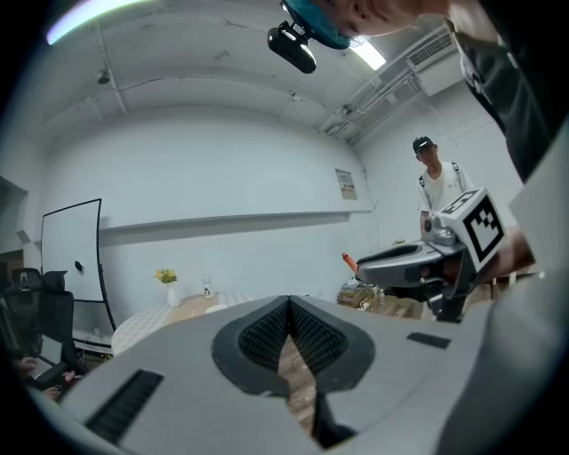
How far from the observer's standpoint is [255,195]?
1.46 metres

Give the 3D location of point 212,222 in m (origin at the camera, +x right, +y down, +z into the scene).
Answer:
(-0.802, -0.049, 1.334)

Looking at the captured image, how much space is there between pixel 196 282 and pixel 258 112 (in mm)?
2486

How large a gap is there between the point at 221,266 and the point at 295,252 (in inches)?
35.00

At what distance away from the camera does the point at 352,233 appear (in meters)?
2.23

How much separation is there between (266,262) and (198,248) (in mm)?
751

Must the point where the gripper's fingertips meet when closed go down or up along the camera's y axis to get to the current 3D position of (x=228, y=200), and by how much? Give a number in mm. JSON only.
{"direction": "up", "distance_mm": 333}

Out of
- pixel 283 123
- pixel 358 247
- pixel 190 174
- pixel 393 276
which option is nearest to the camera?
pixel 393 276

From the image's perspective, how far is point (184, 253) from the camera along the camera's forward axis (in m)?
1.16

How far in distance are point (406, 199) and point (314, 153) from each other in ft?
6.15

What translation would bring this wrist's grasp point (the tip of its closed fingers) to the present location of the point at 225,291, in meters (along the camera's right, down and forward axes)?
(-0.625, 0.600, 1.096)

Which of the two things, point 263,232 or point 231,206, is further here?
point 263,232

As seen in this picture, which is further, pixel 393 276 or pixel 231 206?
pixel 231 206

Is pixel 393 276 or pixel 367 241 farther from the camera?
pixel 367 241

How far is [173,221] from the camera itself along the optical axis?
3.546 feet

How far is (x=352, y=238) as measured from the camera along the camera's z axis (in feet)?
7.25

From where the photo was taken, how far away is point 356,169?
258.1 centimetres

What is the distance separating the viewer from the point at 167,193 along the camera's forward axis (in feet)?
3.46

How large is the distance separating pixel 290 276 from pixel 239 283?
1.999ft

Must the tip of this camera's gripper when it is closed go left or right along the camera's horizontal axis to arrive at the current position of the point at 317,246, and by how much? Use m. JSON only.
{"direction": "right", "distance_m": 0.432}

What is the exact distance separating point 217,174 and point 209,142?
47.8 centimetres

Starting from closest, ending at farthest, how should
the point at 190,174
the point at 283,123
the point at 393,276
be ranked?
the point at 393,276, the point at 190,174, the point at 283,123

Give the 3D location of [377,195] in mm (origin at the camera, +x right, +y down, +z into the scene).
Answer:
(1889, -652, 2455)

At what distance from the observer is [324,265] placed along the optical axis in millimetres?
1854

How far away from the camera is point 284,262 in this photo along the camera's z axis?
160.2 cm

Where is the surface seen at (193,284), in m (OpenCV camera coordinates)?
(-0.943, 0.585, 1.136)

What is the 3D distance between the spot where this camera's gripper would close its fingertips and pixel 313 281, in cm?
179.1
